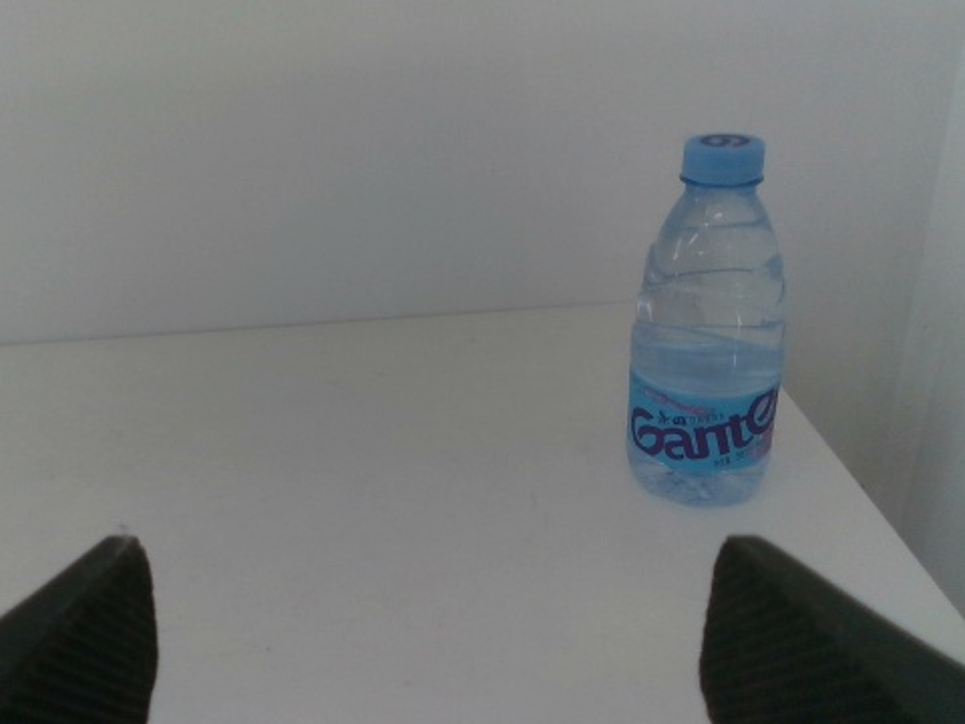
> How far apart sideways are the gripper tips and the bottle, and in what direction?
right by 12.9 centimeters
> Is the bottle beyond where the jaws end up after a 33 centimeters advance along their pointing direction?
no
